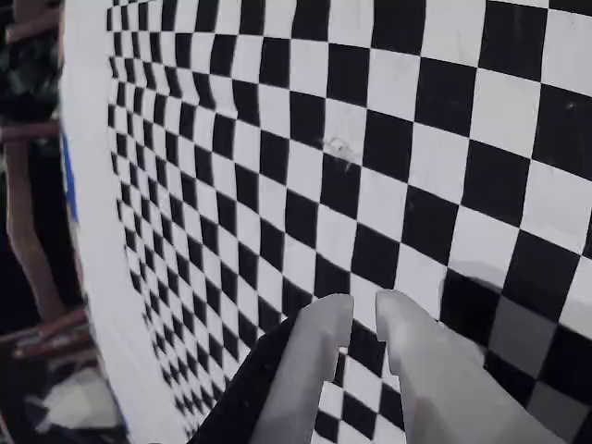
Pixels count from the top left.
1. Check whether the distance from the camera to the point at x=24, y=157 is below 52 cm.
No
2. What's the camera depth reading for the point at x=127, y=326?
About 49.7 cm.
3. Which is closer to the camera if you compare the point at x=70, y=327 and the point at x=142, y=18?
The point at x=142, y=18 sits closer.
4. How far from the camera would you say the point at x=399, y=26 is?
Approximately 14.6 cm.
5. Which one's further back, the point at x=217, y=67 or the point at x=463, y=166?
That would be the point at x=217, y=67.
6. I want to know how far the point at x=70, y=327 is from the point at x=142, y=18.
That's roughly 70.2 cm.
